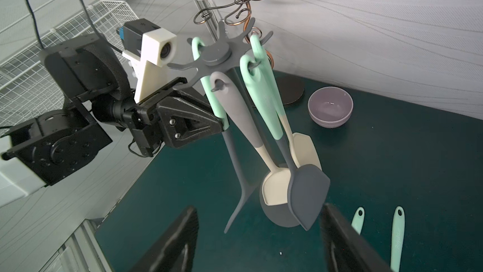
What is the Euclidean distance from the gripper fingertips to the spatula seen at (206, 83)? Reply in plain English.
About 140 mm from the spatula seen at (206, 83).
